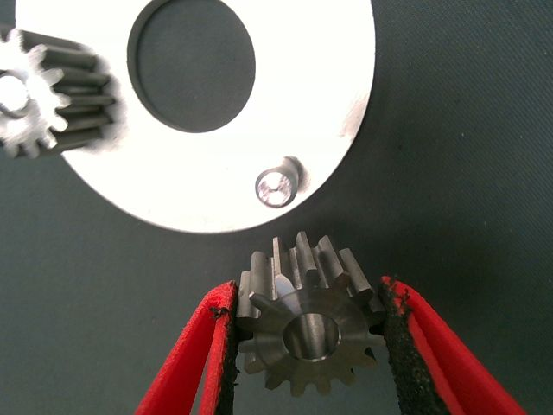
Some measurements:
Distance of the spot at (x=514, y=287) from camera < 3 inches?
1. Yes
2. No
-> 2
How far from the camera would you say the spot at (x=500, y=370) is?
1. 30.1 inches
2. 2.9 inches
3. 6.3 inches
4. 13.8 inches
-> 3
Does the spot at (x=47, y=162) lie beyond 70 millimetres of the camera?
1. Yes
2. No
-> 1
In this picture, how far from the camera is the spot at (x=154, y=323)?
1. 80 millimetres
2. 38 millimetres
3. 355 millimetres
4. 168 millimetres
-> 4
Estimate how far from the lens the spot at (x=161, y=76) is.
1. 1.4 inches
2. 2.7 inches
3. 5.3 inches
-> 3
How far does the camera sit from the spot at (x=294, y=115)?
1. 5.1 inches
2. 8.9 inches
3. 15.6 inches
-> 1
